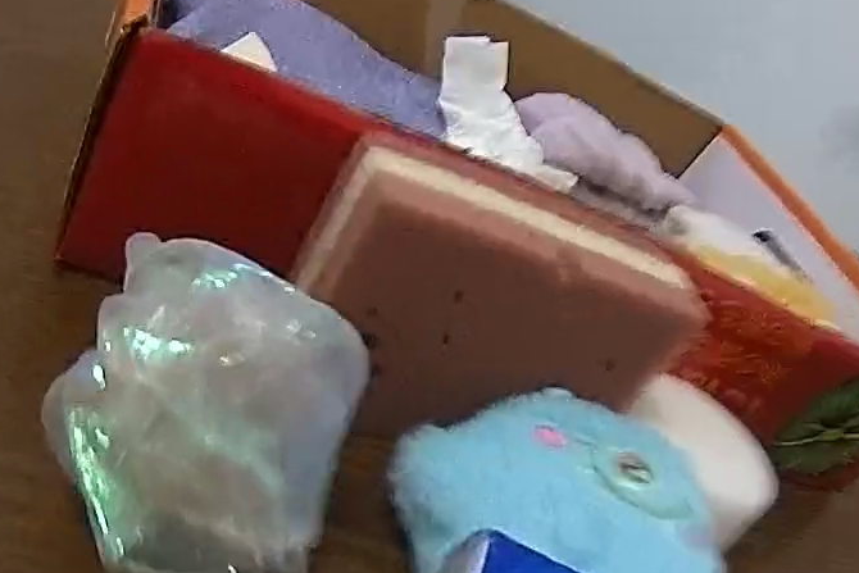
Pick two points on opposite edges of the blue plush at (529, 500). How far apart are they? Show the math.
True size: about 8.4 cm
Edges: (389, 483), (714, 524)
Apparent size = sqrt((714 - 389)^2 + (524 - 483)^2) = 328 px
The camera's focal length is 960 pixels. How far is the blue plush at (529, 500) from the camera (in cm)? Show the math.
Distance = focal length * true size / apparent size = 960 * 8.4 / 328 = 24.6 cm
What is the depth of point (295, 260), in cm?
25.2
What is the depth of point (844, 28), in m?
1.089
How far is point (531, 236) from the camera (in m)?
0.229
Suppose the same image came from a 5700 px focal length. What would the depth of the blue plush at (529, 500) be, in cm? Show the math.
Distance = focal length * true size / apparent size = 5700 * 8.4 / 328 = 146.0 cm
